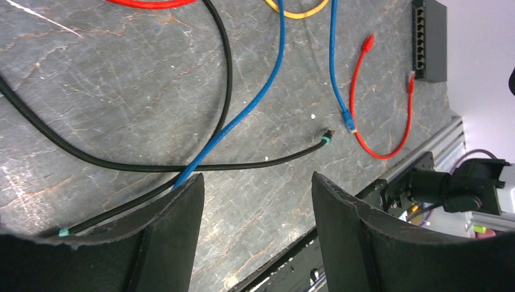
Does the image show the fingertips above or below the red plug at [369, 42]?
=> Below.
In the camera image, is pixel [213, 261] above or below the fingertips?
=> Below.
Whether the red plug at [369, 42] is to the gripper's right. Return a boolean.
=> True
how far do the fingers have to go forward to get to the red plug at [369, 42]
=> Approx. 32.6 centimeters.
